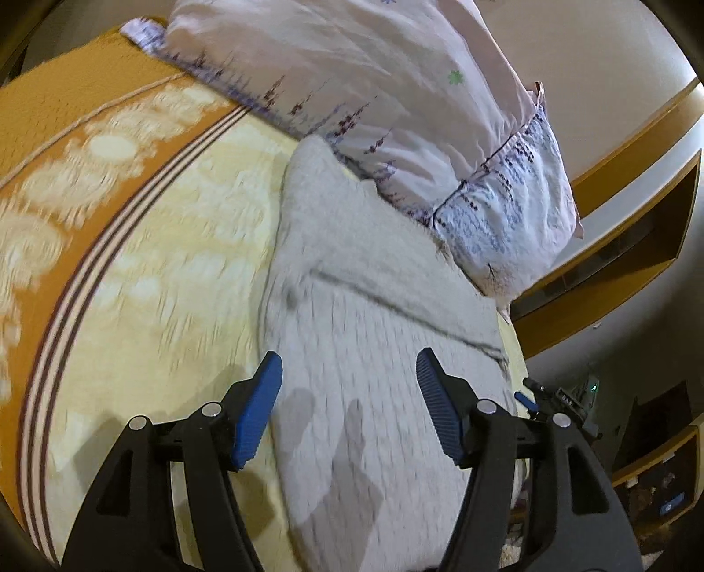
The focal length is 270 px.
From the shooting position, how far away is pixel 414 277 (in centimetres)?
32.1

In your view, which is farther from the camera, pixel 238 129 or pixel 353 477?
pixel 238 129

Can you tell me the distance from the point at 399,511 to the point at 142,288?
19.9 centimetres

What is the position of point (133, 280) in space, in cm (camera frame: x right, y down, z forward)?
(-10.4, -0.3, 10.1)

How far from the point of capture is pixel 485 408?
2.81 inches

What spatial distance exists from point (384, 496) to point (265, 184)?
0.25 meters

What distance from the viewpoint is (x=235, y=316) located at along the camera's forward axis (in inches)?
5.34

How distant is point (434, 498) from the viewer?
6.21 inches

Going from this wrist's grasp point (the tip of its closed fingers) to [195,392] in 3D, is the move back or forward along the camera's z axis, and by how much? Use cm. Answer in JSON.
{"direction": "back", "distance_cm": 3.1}

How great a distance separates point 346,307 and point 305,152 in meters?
0.15

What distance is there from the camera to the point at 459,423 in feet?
0.23

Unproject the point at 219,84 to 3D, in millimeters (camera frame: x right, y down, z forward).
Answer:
(-165, -252, 241)

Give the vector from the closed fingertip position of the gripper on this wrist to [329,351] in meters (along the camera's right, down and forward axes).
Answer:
(-0.013, 0.006, 0.034)

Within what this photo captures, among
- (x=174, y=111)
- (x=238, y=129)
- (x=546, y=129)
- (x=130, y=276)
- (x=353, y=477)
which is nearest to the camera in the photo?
(x=130, y=276)

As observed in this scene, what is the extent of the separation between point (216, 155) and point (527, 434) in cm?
25.9

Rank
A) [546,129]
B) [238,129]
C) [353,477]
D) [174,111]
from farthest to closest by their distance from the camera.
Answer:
[546,129] → [238,129] → [174,111] → [353,477]

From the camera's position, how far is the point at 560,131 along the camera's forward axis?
410 mm

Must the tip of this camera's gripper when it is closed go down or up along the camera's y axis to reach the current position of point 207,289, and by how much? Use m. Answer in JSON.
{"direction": "up", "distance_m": 0.033}

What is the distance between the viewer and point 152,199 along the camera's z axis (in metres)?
0.13

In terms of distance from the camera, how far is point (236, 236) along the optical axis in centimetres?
16.4

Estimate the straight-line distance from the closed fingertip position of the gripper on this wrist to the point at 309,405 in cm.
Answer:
3.6

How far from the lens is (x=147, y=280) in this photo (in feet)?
0.35

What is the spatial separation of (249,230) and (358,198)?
178mm

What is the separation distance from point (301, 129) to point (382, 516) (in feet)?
1.29

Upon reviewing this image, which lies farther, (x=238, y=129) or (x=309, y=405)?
(x=238, y=129)

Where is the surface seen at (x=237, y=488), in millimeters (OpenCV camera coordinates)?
(-49, 88, 86)
